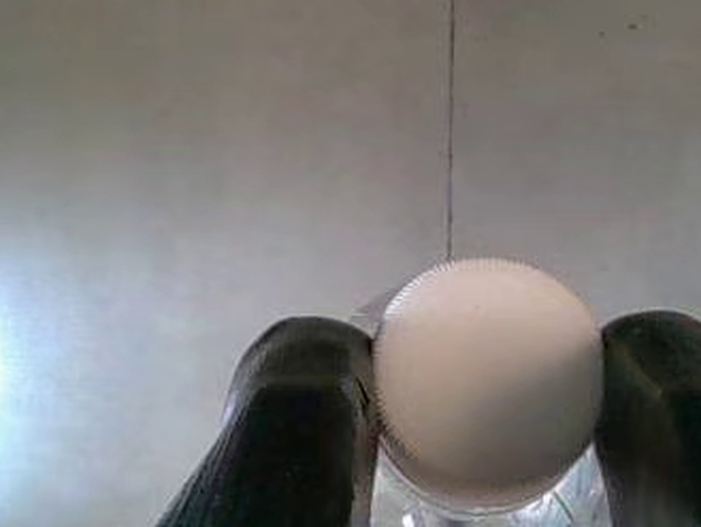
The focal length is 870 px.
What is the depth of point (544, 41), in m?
0.62
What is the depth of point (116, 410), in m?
0.70
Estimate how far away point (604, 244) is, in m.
0.61
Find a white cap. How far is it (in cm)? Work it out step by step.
Pixel: (488, 363)
Opposite edges: (488, 261), (488, 506)
Size in the image = 506 - 261 = 245 px
Physical size ≈ 2.7 cm
Depth = focal length * physical size / size in the image = 870 * 2.7 / 245 = 9.6 cm
